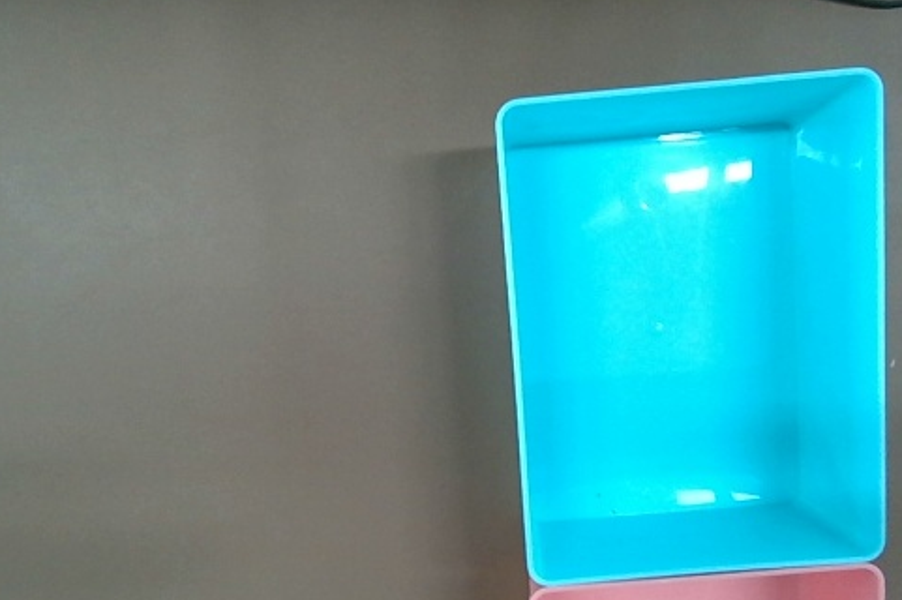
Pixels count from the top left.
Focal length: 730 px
what is distance of the blue bin at pixel column 694, row 227 to the camera
(A) 22.0 inches
(B) 46.6 inches
(C) 10.4 inches
A
how wide is the blue bin at pixel column 694, row 227, more than 24 inches?
(A) Yes
(B) No
B
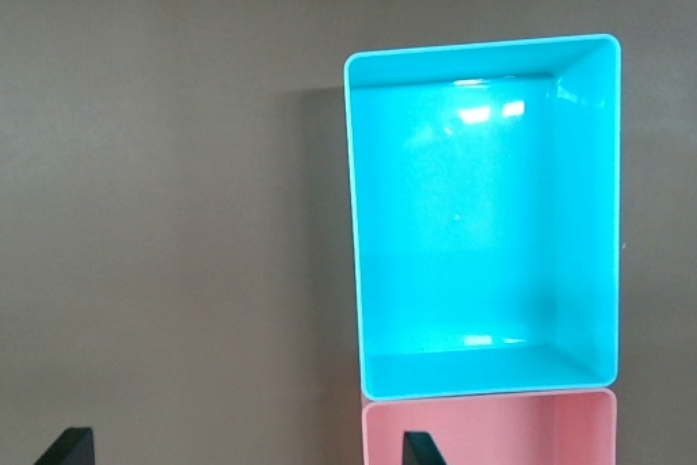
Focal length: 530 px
what is distance of the pink bin at pixel column 539, row 450 to the camera
(A) 43.9 inches
(B) 23.7 inches
B
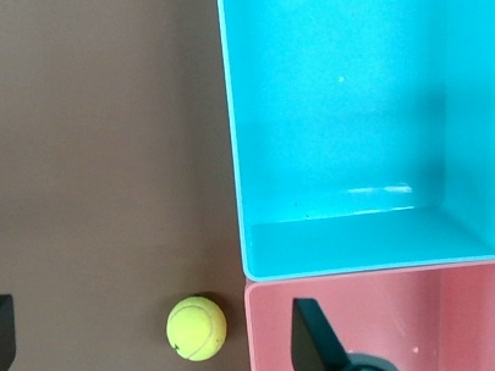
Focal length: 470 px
what is distance of the blue bin at pixel column 372, row 1 to the camera
(A) 87.5 inches
(B) 40.2 inches
(C) 190.3 inches
(D) 18.5 inches
D
